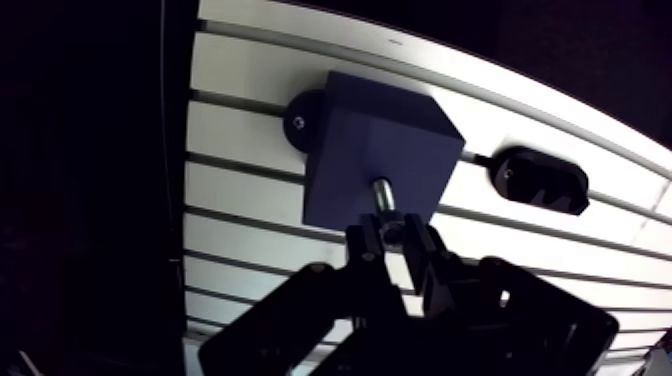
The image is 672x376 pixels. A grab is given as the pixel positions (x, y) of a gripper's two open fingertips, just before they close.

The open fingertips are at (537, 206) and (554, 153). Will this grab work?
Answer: Yes

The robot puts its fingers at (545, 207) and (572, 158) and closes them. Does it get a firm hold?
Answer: Yes

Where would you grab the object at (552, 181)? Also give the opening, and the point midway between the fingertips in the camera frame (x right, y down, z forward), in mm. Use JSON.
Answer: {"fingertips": [[539, 219], [542, 132]], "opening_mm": 85, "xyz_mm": [180, -10, 277]}

